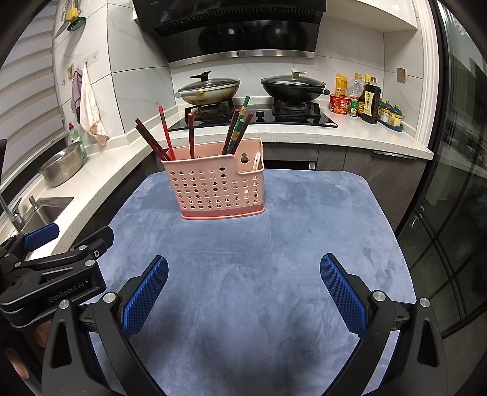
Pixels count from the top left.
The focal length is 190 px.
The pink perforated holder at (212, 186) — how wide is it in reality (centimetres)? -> 17.8cm.
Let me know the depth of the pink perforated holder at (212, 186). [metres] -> 0.347m.
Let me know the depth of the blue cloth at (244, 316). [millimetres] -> 241mm.
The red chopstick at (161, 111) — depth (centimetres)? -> 31.9cm.
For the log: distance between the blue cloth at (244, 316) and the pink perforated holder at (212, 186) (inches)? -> 9.1in.
